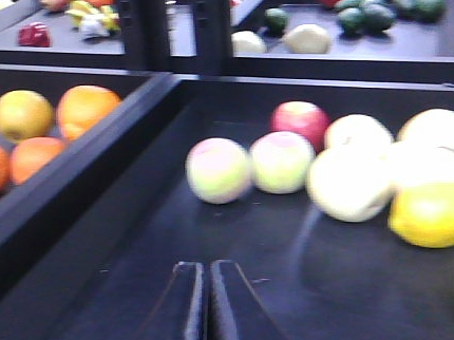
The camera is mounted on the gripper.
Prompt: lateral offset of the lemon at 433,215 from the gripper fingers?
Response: Right by 227 millimetres

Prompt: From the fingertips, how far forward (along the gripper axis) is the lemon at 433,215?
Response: Approximately 354 millimetres

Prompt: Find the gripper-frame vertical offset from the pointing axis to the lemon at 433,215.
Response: Down by 153 millimetres

